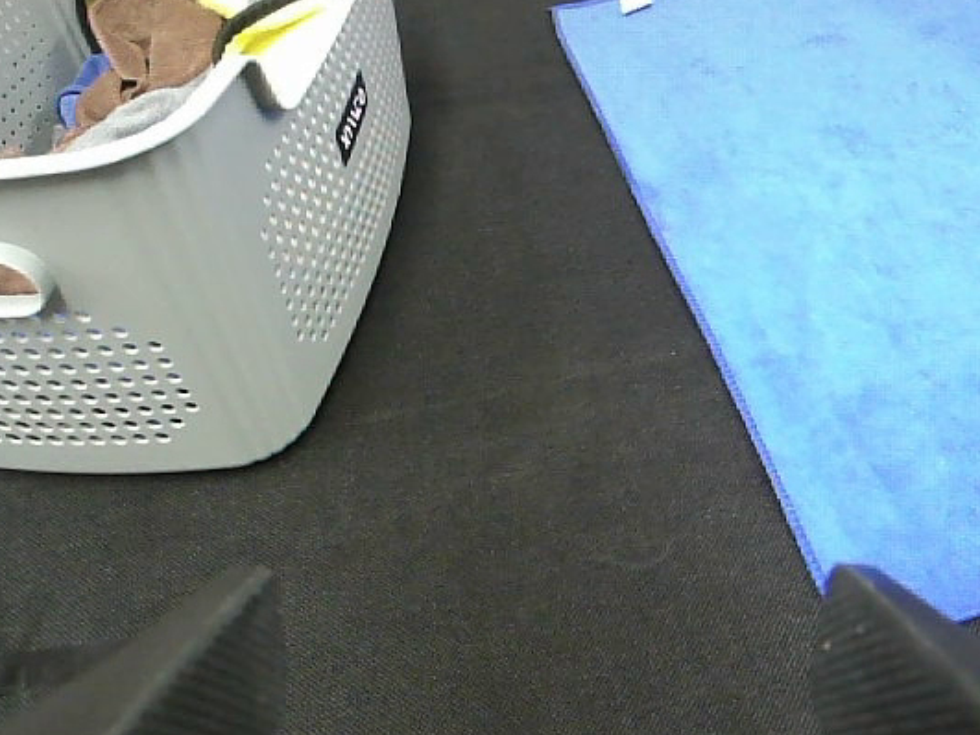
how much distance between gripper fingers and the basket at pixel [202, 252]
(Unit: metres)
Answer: 0.28 meters
